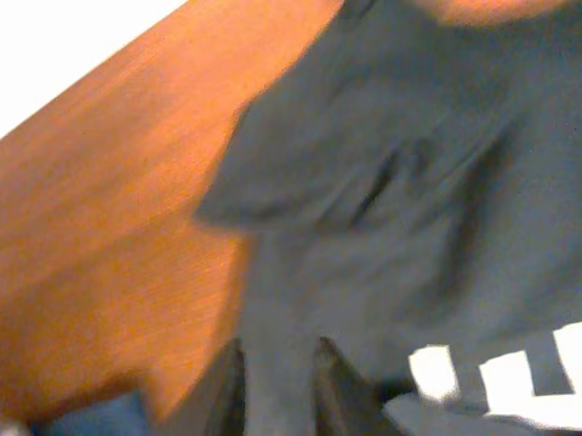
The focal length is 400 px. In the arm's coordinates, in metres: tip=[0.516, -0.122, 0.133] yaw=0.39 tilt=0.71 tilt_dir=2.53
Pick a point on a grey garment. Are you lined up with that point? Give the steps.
Grey garment: pixel (441, 182)
Spot straight below the gripper: (378, 310)
Error right in the picture ≈ 0.034 m
Error up in the picture ≈ 0.066 m
Picture right, in the arm's axes = (cos(yaw), sin(yaw)) = (cos(0.39), sin(0.39)) = (0.925, 0.380)
Picture up, in the arm's axes = (-sin(yaw), cos(yaw)) = (-0.380, 0.925)
Move = error right × picture right + error up × picture up = 0.034 × (0.925, 0.380) + 0.066 × (-0.380, 0.925) = (0.006, 0.074) m
Goal = tip + move = (0.516, -0.122) + (0.006, 0.074) = (0.522, -0.048) m
Distance to move = √(0.006² + 0.074²) = 0.074 m
Lined up (within 0.02 m)? 0.074 ≥ 0.02, so no
